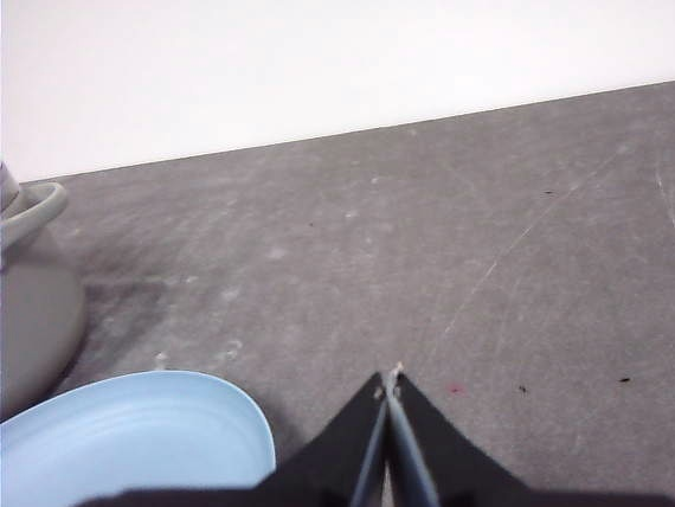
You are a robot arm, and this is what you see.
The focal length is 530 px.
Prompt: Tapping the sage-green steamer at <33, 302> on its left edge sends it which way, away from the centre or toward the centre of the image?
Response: toward the centre

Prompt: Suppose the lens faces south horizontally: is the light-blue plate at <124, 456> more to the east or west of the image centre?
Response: east

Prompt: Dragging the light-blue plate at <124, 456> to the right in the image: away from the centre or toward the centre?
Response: toward the centre

